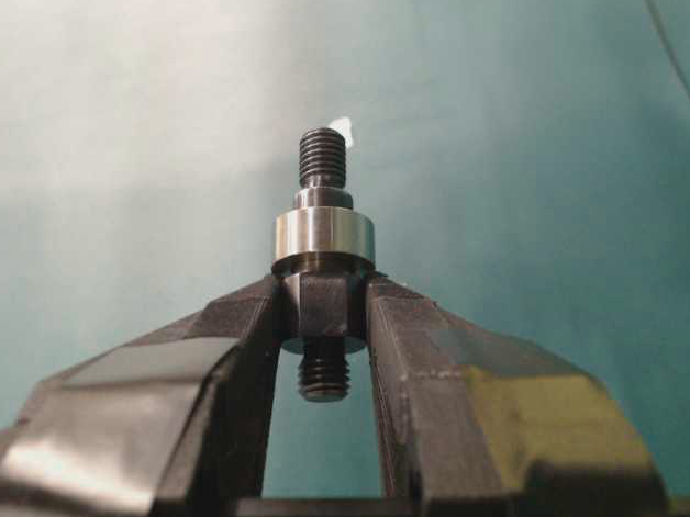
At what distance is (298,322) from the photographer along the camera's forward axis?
14.1 centimetres

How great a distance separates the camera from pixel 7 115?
268mm

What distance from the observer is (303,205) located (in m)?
0.156

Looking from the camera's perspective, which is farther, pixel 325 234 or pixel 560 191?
pixel 560 191

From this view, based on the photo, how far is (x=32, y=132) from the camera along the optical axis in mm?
264

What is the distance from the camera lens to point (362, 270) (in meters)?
0.153

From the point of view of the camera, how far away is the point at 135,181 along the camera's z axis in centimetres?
25.1

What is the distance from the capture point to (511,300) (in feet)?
0.717

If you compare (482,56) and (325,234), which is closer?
(325,234)

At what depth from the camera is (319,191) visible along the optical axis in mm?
156

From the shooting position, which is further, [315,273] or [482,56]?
[482,56]

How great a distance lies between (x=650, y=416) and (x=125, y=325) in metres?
0.159

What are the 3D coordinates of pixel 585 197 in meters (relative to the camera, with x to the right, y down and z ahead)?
(0.077, -0.020, 0.231)

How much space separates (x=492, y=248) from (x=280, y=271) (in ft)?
0.312

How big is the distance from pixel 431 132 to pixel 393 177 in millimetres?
22

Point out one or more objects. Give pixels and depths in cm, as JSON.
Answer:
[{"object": "dark stepped shaft", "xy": [323, 159], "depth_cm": 16.0}, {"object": "grey metal washer", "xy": [323, 240], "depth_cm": 14.9}]

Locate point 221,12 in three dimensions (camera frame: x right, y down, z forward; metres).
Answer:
(-0.048, -0.096, 0.281)
